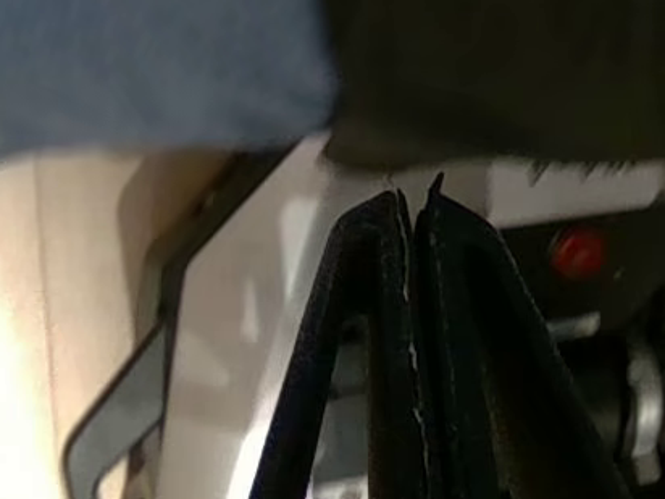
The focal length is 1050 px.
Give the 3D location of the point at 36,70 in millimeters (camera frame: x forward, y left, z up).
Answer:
(207, 59, 35)

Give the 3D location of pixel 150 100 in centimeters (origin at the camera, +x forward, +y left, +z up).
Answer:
(22.5, 3.9, 3.2)

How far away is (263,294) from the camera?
1.844 feet

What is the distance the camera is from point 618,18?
0.723 ft

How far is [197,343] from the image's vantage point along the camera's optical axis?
56.8 cm

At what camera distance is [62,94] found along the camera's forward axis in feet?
0.709

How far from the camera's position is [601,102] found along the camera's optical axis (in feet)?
0.807

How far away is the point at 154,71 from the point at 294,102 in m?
0.037

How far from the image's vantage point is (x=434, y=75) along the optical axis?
226 millimetres

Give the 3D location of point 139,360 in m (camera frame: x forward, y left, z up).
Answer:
(0.578, 0.107, -0.062)

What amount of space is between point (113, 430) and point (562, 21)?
43.3 centimetres

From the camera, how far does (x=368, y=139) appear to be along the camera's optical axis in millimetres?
259

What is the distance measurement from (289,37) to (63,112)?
0.052 m

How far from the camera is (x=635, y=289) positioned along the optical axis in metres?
0.627

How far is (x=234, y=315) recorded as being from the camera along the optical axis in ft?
1.850
